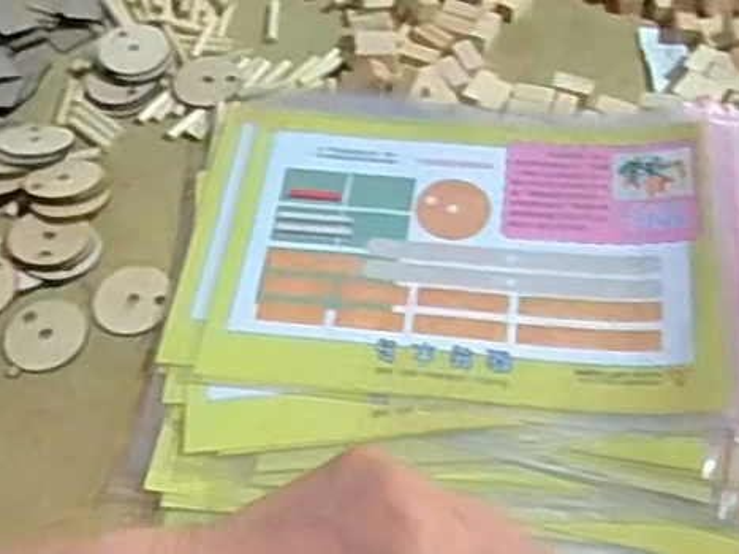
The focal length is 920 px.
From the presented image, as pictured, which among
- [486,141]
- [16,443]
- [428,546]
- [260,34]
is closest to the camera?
[428,546]

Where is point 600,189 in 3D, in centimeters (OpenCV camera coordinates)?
(10.5, -4.0, 41.6)

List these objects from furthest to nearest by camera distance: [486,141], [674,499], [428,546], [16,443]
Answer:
[486,141]
[16,443]
[674,499]
[428,546]

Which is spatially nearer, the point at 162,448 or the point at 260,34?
the point at 162,448

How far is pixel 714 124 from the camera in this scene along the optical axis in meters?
0.418

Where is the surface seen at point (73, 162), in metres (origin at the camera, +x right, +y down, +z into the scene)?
(-0.144, -0.056, 0.453)

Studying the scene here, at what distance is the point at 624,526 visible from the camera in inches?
13.38

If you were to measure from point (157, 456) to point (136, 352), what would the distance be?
0.174ft

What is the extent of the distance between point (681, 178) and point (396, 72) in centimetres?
15.1

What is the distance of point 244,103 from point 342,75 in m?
0.054

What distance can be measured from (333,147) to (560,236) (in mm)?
117

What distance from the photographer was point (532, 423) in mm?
363

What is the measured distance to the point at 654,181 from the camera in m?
0.412

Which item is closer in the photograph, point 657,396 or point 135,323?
point 657,396

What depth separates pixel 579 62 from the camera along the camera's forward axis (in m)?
0.476

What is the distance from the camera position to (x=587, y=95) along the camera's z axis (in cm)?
45.7

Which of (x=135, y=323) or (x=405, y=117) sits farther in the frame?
(x=405, y=117)

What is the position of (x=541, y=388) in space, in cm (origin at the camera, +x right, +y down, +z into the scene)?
(7.0, 4.5, 37.0)

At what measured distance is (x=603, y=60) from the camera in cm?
47.7

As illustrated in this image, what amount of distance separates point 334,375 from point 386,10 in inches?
8.68

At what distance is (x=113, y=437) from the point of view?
0.378 metres

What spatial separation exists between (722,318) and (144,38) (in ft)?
1.059

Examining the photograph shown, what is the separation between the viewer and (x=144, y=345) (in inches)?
15.81
